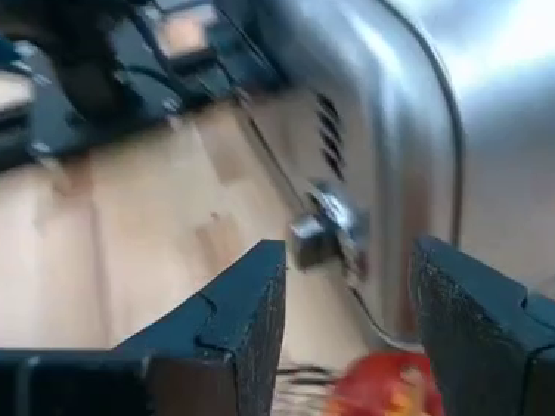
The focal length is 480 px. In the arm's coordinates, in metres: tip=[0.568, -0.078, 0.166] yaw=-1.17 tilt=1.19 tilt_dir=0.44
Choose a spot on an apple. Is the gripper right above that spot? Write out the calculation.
Apple: at (384, 387)
Where the gripper would land: (367, 401)
Error right in the picture ≈ 0.007 m
Error up in the picture ≈ 0.004 m
Picture right, in the arm's axes = (cos(yaw), sin(yaw)) = (cos(-1.17), sin(-1.17)) = (0.390, -0.921)
Picture up, in the arm's axes = (-sin(yaw), cos(yaw)) = (0.921, 0.390)
Move = error right × picture right + error up × picture up = 0.007 × (0.390, -0.921) + 0.004 × (0.921, 0.390) = (0.006, -0.005) m
Goal = tip + move = (0.568, -0.078) + (0.006, -0.005) = (0.574, -0.083) m
Distance to move = √(0.006² + (-0.005)²) = 0.008 m
Lined up (within 0.02 m)? 0.008 < 0.02, so yes
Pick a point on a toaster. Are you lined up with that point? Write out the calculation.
Toaster: at (533, 90)
Where the gripper would land: (367, 401)
Error right in the picture ≈ 0.064 m
Error up in the picture ≈ 0.066 m
Picture right, in the arm's axes = (cos(yaw), sin(yaw)) = (cos(-1.17), sin(-1.17)) = (0.390, -0.921)
Picture up, in the arm's axes = (-sin(yaw), cos(yaw)) = (0.921, 0.390)
Move = error right × picture right + error up × picture up = 0.064 × (0.390, -0.921) + 0.066 × (0.921, 0.390) = (0.086, -0.033) m
Goal = tip + move = (0.568, -0.078) + (0.086, -0.033) = (0.654, -0.111) m
Distance to move = √(0.086² + (-0.033)²) = 0.092 m
Lined up (within 0.02 m)? 0.092 ≥ 0.02, so no
